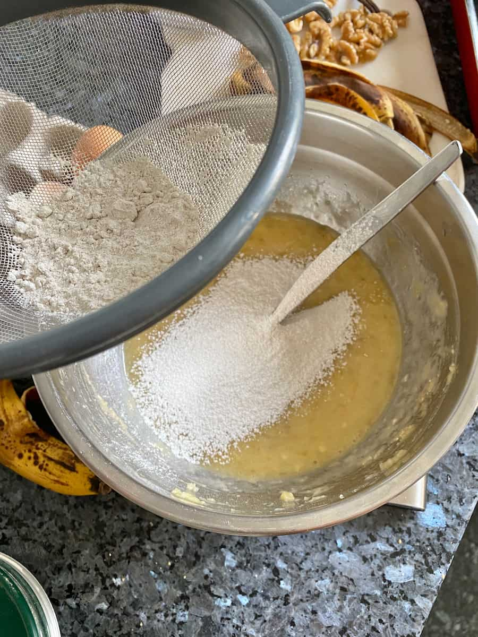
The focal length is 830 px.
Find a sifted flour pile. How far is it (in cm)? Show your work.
Pixel: (238, 360)
Endpoints: (150, 423), (345, 292)
Apparent size = √((345 - 150)² + (423 - 292)²) = 235 px
Physical size ≈ 15.5 cm
Distance from the camera = focal length × physical size / apparent size = 830 × 15.5 / 235 = 54.7 cm
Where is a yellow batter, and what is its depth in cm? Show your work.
Pixel: (348, 379)
Endpoints: (300, 473), (334, 234)
Apparent size = √((334 - 300)² + (473 - 234)²) = 241 px
Physical size ≈ 15.9 cm
Distance from the camera = focal length × physical size / apparent size = 830 × 15.9 / 241 = 54.8 cm
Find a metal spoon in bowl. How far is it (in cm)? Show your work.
Pixel: (364, 231)
Endpoints: (271, 317), (458, 143)
Apparent size = √((458 - 271)² + (317 - 143)²) = 255 px
Physical size ≈ 15.7 cm
Distance from the camera = focal length × physical size / apparent size = 830 × 15.7 / 255 = 51.1 cm
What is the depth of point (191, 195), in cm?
46.7
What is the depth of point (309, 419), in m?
0.539
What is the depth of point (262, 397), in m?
0.539
